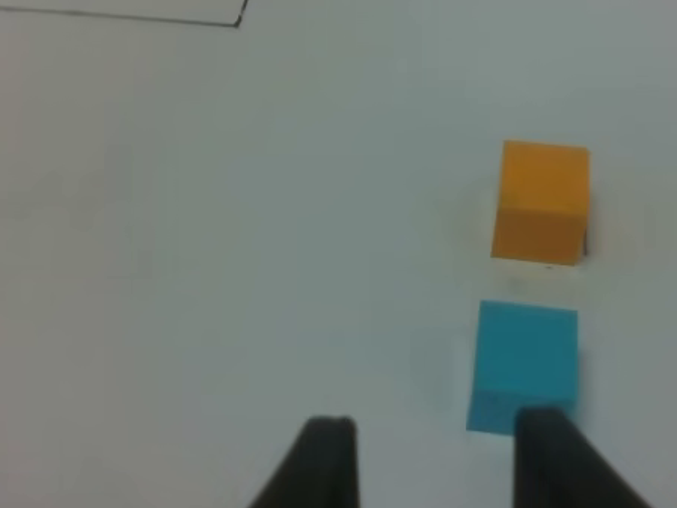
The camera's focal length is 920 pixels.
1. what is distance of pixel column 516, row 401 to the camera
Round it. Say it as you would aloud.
Fourteen inches.
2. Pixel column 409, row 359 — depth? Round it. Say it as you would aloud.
Sixteen inches.
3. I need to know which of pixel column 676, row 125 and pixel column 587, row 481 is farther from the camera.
Pixel column 676, row 125.
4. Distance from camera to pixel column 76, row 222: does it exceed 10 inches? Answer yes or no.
Yes.
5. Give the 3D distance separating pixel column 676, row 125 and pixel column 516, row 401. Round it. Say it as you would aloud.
Eight inches.
